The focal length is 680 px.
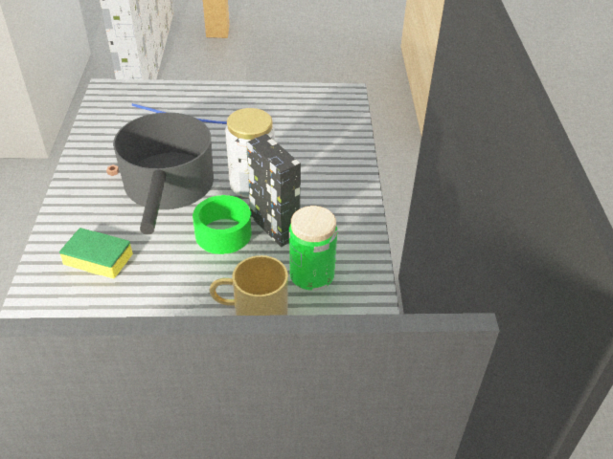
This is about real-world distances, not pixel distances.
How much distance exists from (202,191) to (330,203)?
0.235 metres

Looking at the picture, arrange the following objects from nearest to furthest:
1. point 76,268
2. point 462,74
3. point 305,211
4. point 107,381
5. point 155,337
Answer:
point 155,337
point 107,381
point 305,211
point 76,268
point 462,74

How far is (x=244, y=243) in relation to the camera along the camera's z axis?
3.832 feet

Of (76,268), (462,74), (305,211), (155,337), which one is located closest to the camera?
(155,337)

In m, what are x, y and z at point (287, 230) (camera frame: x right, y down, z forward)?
(-0.032, 0.002, 1.156)

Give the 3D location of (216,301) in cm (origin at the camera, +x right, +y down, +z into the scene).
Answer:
(-13.7, 11.1, 105.0)

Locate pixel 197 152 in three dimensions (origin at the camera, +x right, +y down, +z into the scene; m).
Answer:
(-0.210, -0.149, 1.328)

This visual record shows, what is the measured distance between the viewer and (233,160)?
3.962 feet

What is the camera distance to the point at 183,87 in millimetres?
1521

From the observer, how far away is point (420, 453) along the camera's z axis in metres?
0.744

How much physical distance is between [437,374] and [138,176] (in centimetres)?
72.4

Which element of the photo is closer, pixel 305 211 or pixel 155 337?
pixel 155 337

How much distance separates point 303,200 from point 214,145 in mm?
239

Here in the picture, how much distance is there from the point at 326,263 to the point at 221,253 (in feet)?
0.654

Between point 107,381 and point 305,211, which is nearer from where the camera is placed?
point 107,381

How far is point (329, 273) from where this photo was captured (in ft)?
3.552

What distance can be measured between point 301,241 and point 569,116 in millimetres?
2013

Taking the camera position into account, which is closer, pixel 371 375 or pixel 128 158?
pixel 371 375

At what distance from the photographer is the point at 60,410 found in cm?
66.2

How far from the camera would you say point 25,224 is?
85.55 inches

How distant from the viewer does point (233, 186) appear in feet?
4.124

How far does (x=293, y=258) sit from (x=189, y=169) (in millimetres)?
267

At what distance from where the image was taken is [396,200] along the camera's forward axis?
2287 mm
